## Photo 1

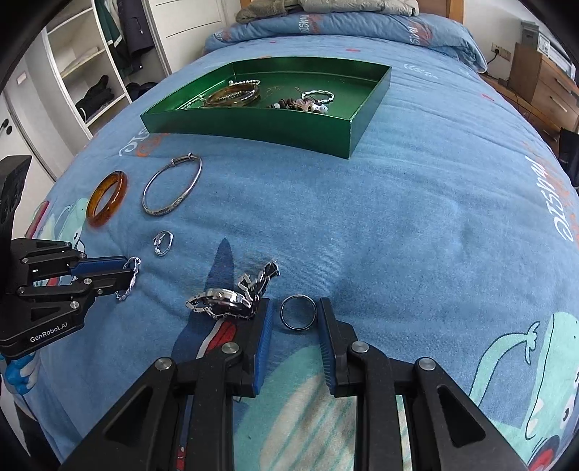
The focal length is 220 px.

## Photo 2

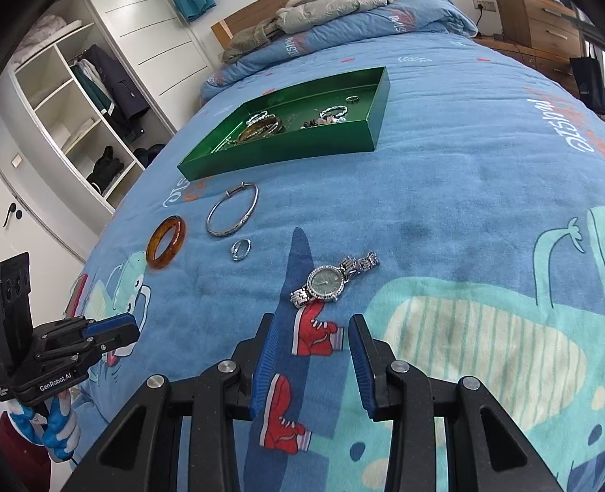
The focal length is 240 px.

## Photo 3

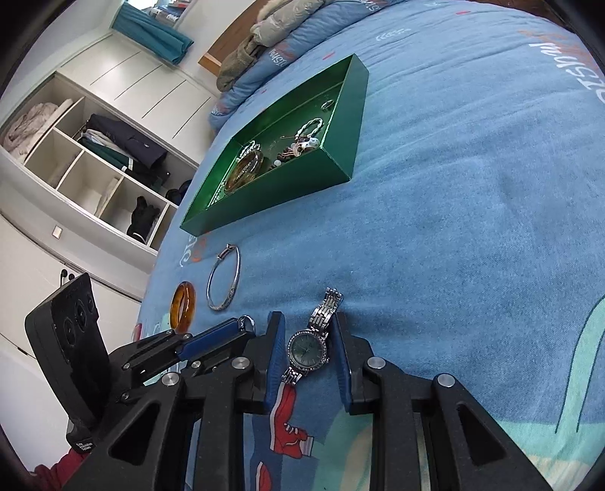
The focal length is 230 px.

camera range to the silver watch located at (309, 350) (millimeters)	116
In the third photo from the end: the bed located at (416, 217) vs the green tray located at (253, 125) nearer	bed
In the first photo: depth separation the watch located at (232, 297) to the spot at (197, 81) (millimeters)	169
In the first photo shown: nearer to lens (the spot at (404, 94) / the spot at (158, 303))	spot at (158, 303)
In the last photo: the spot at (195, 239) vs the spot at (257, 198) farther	spot at (195, 239)
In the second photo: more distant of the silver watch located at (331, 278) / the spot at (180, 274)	spot at (180, 274)
